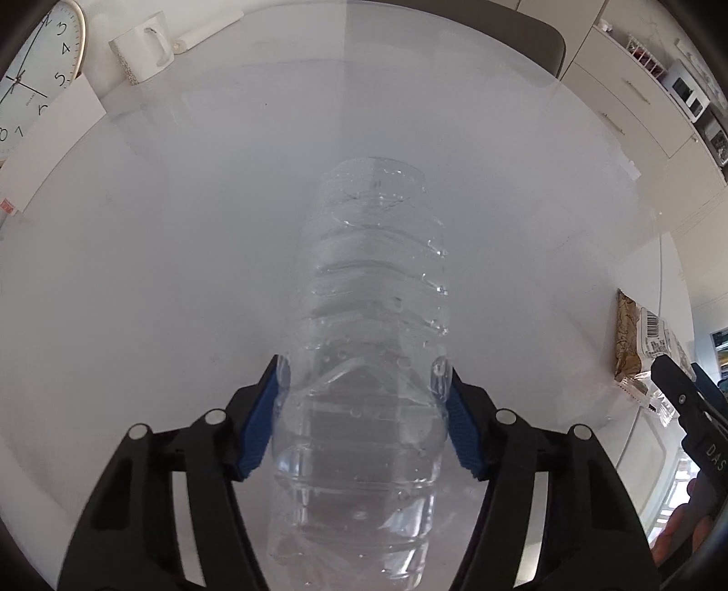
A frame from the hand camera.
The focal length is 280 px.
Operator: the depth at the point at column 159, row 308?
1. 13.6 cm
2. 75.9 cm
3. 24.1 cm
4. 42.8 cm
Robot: 1.
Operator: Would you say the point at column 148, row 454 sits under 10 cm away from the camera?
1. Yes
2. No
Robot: 1.
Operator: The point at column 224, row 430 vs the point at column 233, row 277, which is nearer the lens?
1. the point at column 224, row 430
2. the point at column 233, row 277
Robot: 1.
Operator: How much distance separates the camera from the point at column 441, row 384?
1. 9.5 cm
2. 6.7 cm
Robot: 1.
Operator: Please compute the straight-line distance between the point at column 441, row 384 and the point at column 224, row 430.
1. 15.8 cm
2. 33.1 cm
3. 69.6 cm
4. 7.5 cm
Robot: 4.
